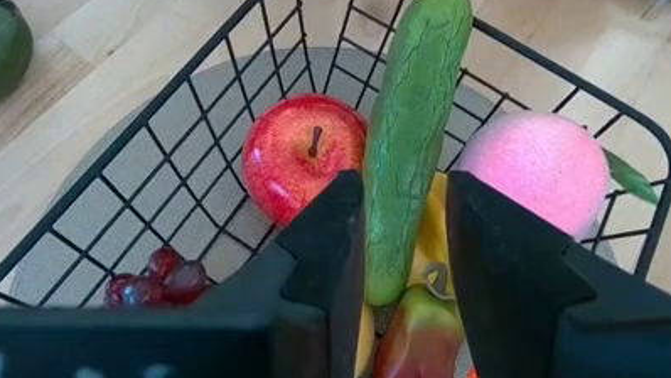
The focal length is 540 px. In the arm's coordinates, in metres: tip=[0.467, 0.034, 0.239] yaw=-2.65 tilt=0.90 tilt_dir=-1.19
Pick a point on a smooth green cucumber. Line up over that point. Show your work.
Smooth green cucumber: pixel (413, 120)
Spot straight below the gripper: (302, 357)
Error right in the picture ≈ 0.042 m
Error up in the picture ≈ 0.093 m
Picture right, in the arm's axes = (cos(yaw), sin(yaw)) = (cos(-2.65), sin(-2.65)) = (-0.882, -0.472)
Picture up, in the arm's axes = (-sin(yaw), cos(yaw)) = (0.472, -0.882)
Move = error right * picture right + error up * picture up = 0.042 * (-0.882, -0.472) + 0.093 * (0.472, -0.882) = (0.007, -0.102) m
Goal = tip + move = (0.467, 0.034) + (0.007, -0.102) = (0.474, -0.068) m
Distance to move = sqrt(0.007^2 + (-0.102)^2) = 0.102 m
Lined up before the move (within 0.02 m)? 0.102 >= 0.02, so no
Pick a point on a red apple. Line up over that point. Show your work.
Red apple: pixel (307, 156)
Spot straight below the gripper: (302, 357)
Error right in the picture ≈ -0.006 m
Error up in the picture ≈ 0.093 m
Picture right, in the arm's axes = (cos(yaw), sin(yaw)) = (cos(-2.65), sin(-2.65)) = (-0.882, -0.472)
Picture up, in the arm's axes = (-sin(yaw), cos(yaw)) = (0.472, -0.882)
Move = error right * picture right + error up * picture up = -0.006 * (-0.882, -0.472) + 0.093 * (0.472, -0.882) = (0.049, -0.079) m
Goal = tip + move = (0.467, 0.034) + (0.049, -0.079) = (0.516, -0.045) m
Distance to move = sqrt(0.049^2 + (-0.079)^2) = 0.093 m
Lined up before the move (within 0.02 m)? 0.093 >= 0.02, so no
